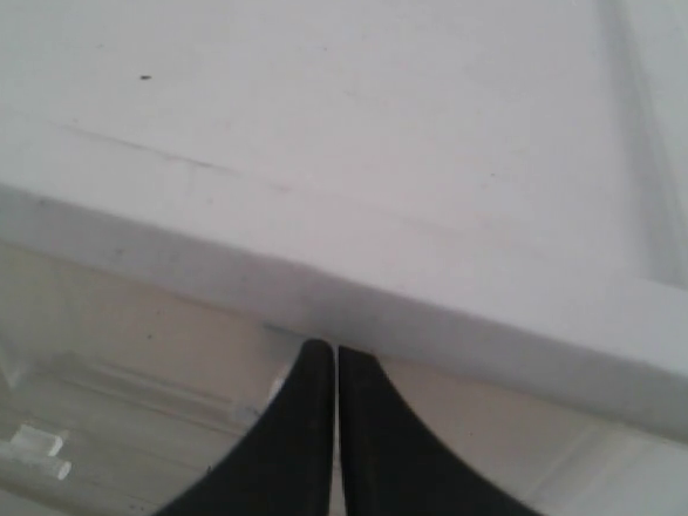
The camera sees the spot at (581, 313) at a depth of 10.1 centimetres.
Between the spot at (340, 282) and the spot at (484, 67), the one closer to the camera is the spot at (340, 282).
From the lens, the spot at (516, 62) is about 17.3 centimetres away.
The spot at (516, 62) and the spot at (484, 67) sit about 1.2 centimetres from each other.
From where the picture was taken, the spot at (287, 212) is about 10.8 centimetres away.
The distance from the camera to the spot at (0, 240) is 11.3 centimetres.
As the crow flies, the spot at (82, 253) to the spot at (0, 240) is 1.9 centimetres.
